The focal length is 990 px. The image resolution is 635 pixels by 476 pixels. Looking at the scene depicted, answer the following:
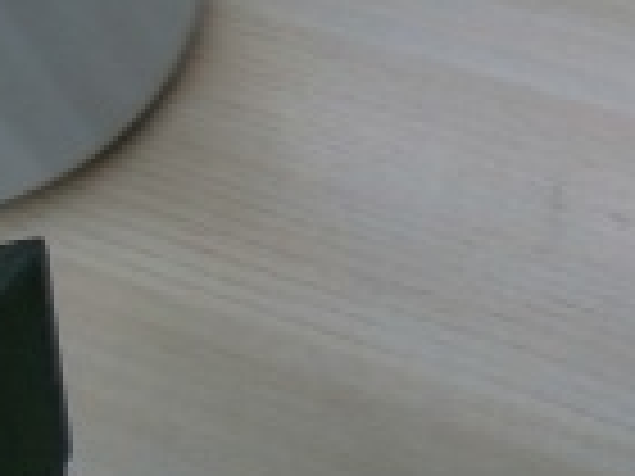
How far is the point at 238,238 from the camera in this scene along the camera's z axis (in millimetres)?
153

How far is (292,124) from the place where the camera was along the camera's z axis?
0.161 m

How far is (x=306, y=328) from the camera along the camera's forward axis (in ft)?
0.474

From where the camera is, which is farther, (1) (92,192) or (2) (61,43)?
(1) (92,192)

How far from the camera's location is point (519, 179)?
0.490 feet

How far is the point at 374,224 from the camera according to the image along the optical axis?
0.150 metres

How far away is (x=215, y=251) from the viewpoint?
0.153 meters

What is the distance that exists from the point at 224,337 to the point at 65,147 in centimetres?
3.8

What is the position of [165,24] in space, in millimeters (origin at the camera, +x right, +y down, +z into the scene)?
(-23, -33, 156)

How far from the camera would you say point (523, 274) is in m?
0.142

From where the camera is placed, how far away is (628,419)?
130 mm

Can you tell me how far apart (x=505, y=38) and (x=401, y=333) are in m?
0.054

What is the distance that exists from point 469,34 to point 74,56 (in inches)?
2.48

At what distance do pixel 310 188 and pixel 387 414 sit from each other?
39 mm

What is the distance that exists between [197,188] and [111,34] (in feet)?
0.089

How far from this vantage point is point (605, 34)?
158 millimetres

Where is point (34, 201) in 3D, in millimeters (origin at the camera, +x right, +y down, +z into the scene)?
(-44, -6, 163)

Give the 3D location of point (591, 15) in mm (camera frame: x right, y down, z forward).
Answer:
(46, -37, 160)

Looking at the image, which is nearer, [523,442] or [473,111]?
[523,442]

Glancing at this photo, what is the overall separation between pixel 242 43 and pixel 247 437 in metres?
0.068
